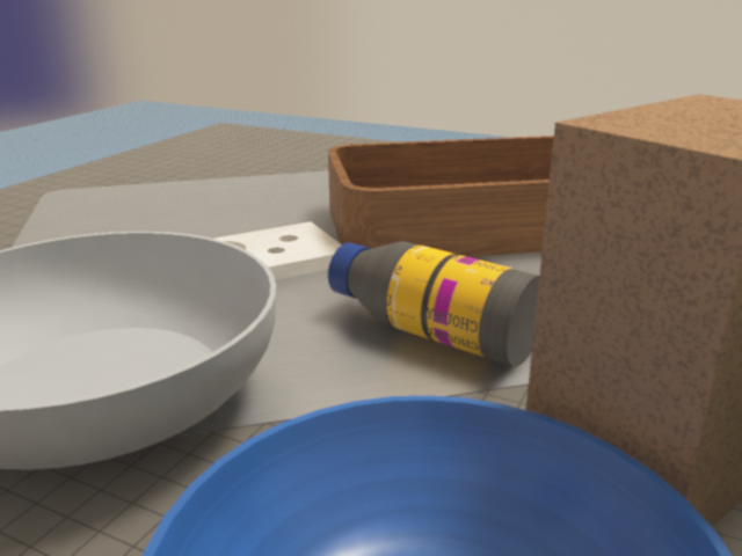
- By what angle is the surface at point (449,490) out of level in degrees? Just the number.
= 38
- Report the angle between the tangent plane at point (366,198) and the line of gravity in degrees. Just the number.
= 0
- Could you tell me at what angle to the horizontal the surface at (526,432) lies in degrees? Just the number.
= 64
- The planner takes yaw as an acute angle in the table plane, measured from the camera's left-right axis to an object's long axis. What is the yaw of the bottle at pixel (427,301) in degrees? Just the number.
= 36
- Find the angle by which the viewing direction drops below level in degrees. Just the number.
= 24
